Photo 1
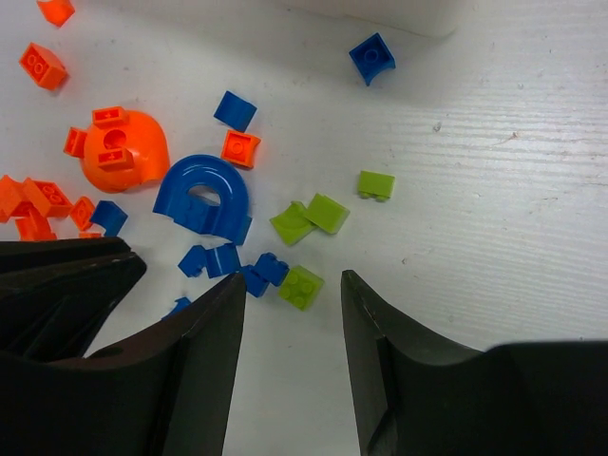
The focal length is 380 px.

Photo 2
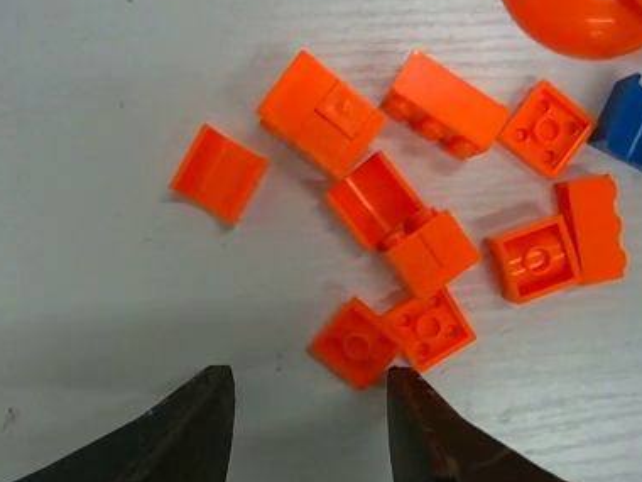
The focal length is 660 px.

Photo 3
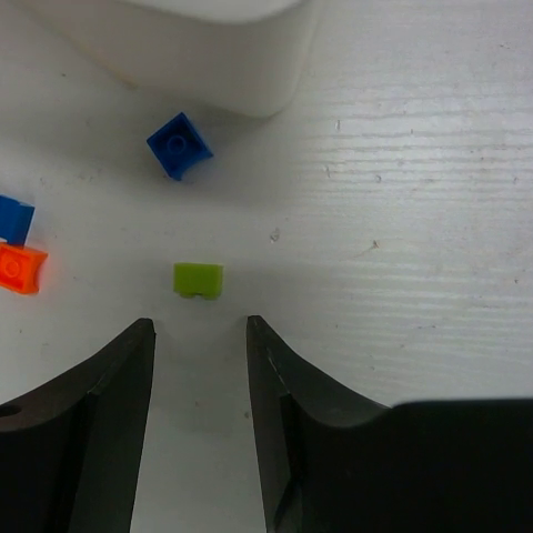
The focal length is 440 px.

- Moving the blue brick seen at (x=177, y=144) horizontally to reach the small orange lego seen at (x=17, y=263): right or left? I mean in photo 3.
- Left.
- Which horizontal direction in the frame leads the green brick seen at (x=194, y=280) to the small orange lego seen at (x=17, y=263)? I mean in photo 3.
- Left.
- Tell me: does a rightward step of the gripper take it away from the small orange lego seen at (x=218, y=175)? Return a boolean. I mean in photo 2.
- True
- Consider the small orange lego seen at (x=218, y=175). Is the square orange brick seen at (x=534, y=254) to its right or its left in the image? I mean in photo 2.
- Right.
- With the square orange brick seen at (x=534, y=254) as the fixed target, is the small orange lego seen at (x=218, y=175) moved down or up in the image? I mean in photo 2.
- Down.
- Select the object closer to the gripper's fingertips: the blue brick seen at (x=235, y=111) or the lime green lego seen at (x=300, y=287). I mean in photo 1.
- The lime green lego.
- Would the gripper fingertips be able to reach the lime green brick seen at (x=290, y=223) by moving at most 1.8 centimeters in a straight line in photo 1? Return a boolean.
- False
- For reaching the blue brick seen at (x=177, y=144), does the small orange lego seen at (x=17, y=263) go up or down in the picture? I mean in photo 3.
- Up.
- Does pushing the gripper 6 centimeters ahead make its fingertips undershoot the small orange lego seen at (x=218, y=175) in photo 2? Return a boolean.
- False
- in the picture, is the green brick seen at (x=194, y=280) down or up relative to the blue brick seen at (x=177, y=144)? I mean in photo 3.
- Down.
